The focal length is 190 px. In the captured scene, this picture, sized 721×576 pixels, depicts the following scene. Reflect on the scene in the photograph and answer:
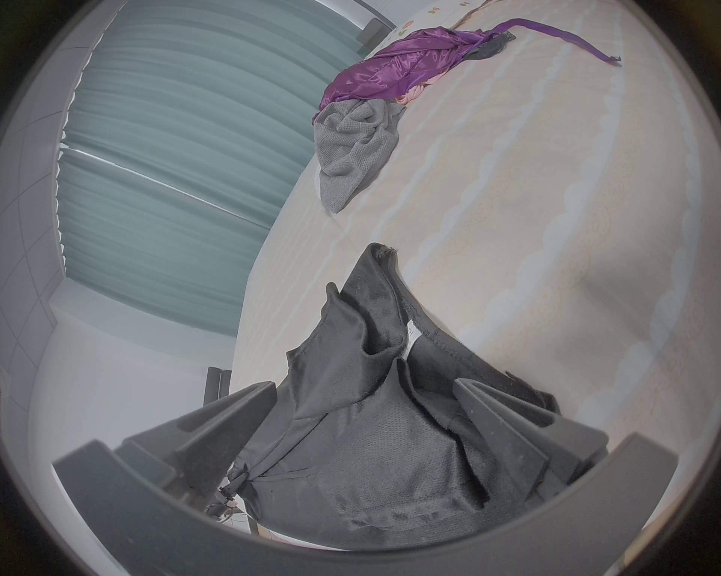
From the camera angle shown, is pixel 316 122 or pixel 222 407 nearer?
pixel 222 407

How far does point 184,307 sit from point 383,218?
256.9cm

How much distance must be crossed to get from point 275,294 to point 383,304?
1.369 ft

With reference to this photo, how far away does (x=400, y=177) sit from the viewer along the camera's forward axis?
0.218 metres

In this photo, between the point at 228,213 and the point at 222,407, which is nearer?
the point at 222,407

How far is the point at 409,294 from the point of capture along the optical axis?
156mm

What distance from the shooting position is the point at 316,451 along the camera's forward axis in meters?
0.160

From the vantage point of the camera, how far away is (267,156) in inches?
45.99

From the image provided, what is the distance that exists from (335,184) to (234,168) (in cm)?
141.2

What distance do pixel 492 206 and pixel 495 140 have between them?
7.5cm

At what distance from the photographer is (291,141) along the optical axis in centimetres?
115.2

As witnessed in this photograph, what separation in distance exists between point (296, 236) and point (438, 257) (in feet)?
1.520

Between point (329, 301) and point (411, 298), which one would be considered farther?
point (329, 301)

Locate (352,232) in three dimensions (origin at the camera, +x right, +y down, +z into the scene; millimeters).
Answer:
(-11, -78, 266)

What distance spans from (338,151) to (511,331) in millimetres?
329

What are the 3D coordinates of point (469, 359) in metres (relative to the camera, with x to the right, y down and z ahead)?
(0.065, 0.042, 0.102)

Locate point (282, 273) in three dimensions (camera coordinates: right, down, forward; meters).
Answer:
(-0.209, -0.039, 0.504)

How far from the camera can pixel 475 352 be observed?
0.340 feet

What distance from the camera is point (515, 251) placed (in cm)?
10.0

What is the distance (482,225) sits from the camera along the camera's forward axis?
12.2cm

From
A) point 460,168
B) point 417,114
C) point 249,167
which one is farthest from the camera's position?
point 249,167

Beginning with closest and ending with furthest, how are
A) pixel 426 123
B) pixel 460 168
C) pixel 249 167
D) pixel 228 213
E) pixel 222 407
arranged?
pixel 222 407, pixel 460 168, pixel 426 123, pixel 249 167, pixel 228 213

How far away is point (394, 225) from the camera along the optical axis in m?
0.200
